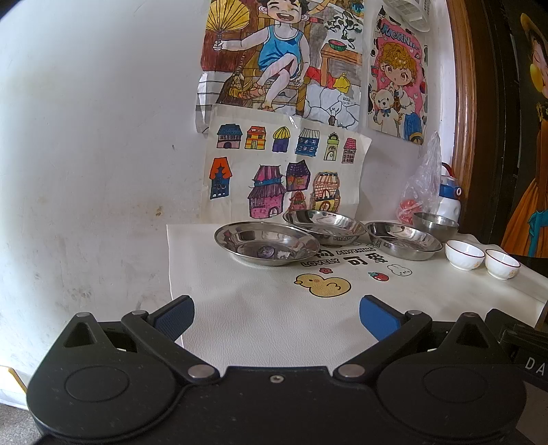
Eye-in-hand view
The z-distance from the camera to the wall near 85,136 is 34.2 cm.
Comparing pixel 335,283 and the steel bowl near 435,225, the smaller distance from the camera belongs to pixel 335,283.
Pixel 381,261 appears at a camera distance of 40.4 cm.
